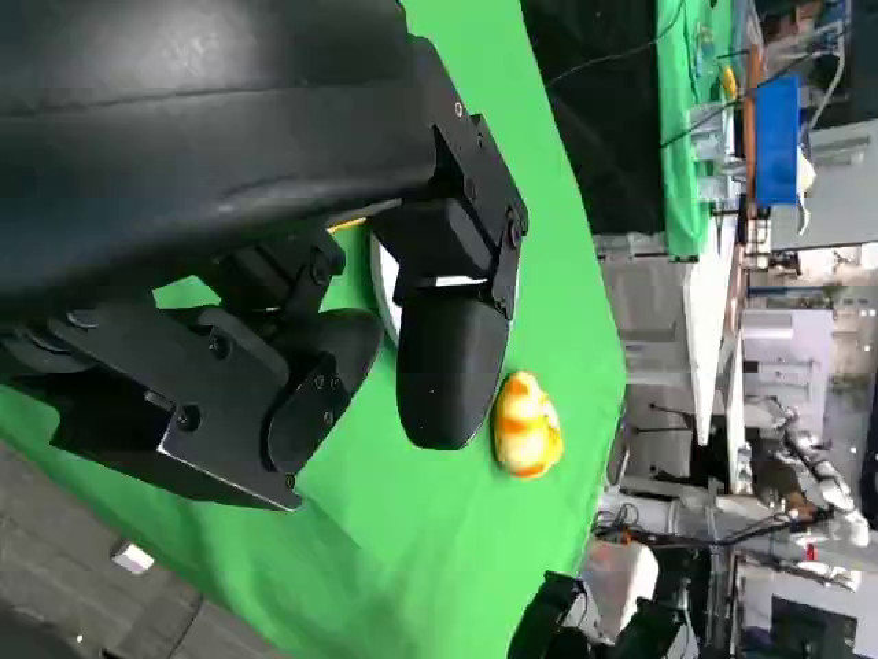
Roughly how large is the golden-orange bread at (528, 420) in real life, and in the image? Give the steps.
Real size ≈ 10.0 cm
Opposite edges: (528, 374), (528, 477)
Size in the image = 477 − 374 = 103 px
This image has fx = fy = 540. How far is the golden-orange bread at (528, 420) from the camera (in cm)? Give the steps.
Distance from the camera = focal length × real size / size in the image = 540 × 10.0 / 103 = 52.4 cm
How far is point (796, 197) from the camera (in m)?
1.079
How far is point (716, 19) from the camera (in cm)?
117.0
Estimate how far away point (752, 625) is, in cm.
268.8
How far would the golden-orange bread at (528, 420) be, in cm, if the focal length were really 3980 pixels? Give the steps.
Distance from the camera = focal length × real size / size in the image = 3980 × 10.0 / 103 = 386.4 cm
